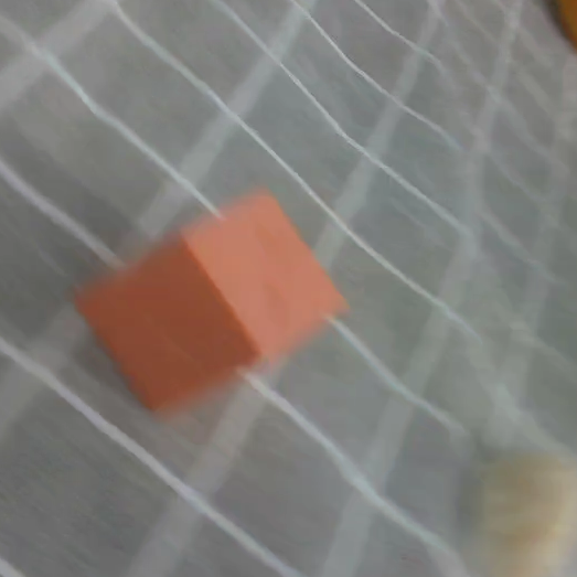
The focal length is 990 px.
The overall length of the orange-red cube works out to 4.9 cm.
Edge to edge, the orange-red cube spans 3.1 cm.
The orange-red cube has a depth from the camera of 20.0 cm.
